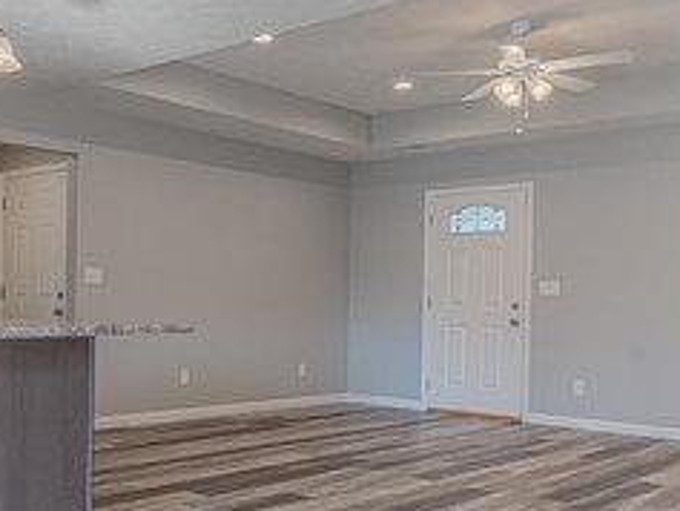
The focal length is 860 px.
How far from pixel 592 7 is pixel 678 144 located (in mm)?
2412

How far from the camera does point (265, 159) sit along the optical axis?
8.07 metres

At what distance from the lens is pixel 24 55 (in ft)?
16.2

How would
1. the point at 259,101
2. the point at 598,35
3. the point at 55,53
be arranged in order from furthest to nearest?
the point at 259,101, the point at 598,35, the point at 55,53

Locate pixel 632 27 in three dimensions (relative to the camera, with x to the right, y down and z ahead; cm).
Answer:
(171, -137, 584)

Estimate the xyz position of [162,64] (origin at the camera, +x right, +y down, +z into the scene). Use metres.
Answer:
(-1.21, -1.27, 5.72)

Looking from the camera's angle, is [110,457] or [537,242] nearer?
[110,457]

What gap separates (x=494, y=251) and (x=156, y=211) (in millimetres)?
3172

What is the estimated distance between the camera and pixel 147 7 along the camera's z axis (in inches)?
167

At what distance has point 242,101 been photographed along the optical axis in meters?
6.94

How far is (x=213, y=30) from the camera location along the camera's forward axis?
183 inches

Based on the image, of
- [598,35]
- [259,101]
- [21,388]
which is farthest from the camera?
[259,101]

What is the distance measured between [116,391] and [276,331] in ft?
6.59

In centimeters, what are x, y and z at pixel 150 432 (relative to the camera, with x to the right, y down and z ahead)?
(-147, 137, 642)

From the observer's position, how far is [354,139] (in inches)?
318

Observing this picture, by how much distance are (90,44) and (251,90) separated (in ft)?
7.68

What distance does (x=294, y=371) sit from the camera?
8.35 meters

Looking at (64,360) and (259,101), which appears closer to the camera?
(64,360)

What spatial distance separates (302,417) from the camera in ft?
24.9

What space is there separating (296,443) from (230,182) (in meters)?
2.60

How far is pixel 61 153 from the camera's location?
6.36 m

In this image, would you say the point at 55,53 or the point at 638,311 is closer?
the point at 55,53

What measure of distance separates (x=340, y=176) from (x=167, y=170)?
2.39 metres
